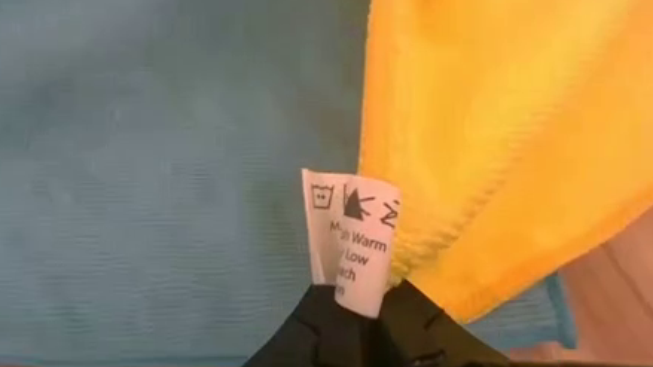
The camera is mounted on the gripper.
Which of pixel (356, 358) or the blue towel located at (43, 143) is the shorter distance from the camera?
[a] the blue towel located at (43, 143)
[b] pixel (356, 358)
b
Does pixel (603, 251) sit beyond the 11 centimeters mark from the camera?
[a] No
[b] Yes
b
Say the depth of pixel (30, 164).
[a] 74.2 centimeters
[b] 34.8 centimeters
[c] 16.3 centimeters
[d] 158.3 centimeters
c
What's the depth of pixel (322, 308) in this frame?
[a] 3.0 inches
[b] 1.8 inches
a
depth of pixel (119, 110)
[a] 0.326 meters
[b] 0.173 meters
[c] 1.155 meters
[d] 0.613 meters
b
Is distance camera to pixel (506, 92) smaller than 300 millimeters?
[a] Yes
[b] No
a
